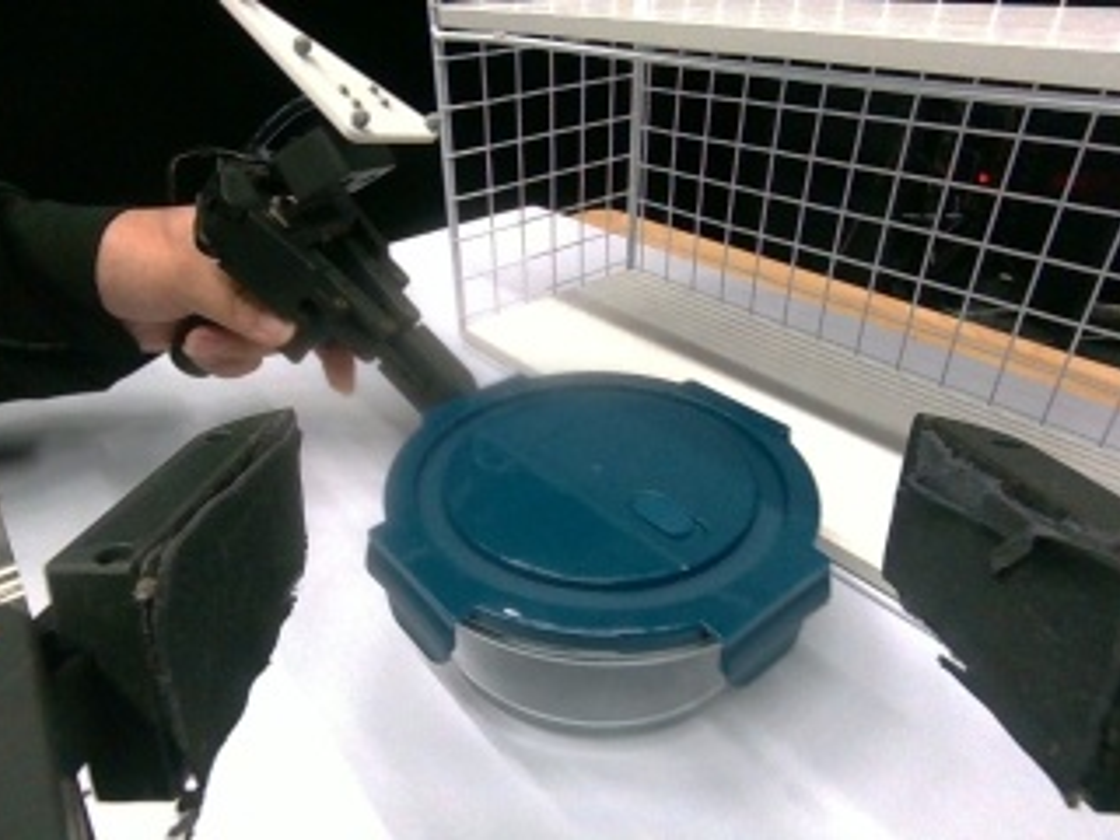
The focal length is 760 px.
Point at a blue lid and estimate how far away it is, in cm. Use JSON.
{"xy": [600, 526], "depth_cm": 23.9}
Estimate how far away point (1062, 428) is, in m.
0.38
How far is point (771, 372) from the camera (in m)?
0.43
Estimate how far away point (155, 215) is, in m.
0.33
